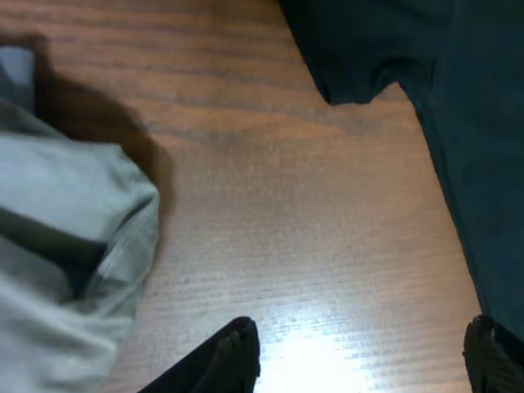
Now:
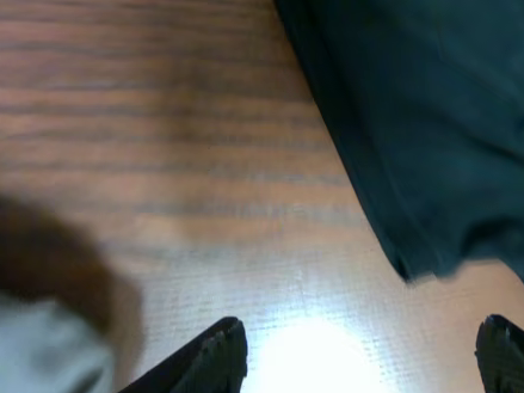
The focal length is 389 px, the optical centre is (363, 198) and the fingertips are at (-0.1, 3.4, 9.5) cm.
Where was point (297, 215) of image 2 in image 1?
[289, 113]
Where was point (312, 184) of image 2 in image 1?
[299, 90]
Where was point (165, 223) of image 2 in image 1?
[192, 112]
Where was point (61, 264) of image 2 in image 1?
[119, 137]
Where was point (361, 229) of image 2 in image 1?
[337, 128]
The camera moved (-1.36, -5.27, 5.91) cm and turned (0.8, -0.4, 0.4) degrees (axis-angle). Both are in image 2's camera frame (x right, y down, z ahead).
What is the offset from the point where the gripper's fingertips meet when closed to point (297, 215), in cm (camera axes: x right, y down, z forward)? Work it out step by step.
Same point in image 1: (289, 113)
Lens distortion: small
Without the rotation = (289, 113) rotated by (-0.8, 0.4, -0.4) degrees = (291, 119)
Disparity in y = 119 − 215 = -96 px
Pixels from centre = 119 − 198 = -79 px
Depth = (focal length × move down − pixels from centre × move ahead) / disparity = (389 × (-5.27) − (-79) × 5.91) / (-96) = (-2050.03 − (-466.89)) / (-96) = -1583.14 / (-96) = 16.5 cm
Right of the camera = (x − centre x) × depth / focal length = (297 − 363) × 16.5 / 389 = -2.8 cm
Down from the camera = (y − centre y) × depth / focal length = (215 − 198) × 16.5 / 389 = 0.7 cm
Offset = (right, down, depth) − fingertips = (-2.8, 0.7, 16.5) − (-0.1, 3.4, 9.5) = (-2.7, -2.7, 7.0) cm
Is that point where the fingertips would close? no
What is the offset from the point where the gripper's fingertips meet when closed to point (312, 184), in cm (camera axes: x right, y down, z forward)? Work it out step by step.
Same point in image 1: (299, 90)
Lens distortion: small
Without the rotation = (299, 90) rotated by (-0.8, 0.4, -0.4) degrees = (301, 96)
Disparity in y = 96 − 184 = -88 px
Pixels from centre = 96 − 198 = -102 px
Depth = (focal length × move down − pixels from centre × move ahead) / disparity = (389 × (-5.27) − (-102) × 5.91) / (-88) = (-2050.03 − (-602.82)) / (-88) = -1447.21 / (-88) = 16.4 cm
Right of the camera = (x − centre x) × depth / focal length = (312 − 363) × 16.4 / 389 = -2.2 cm
Down from the camera = (y − centre y) × depth / focal length = (184 − 198) × 16.4 / 389 = -0.6 cm
Offset = (right, down, depth) − fingertips = (-2.2, -0.6, 16.4) − (-0.1, 3.4, 9.5) = (-2.1, -4.0, 6.9) cm
Is that point where the fingertips would close? no
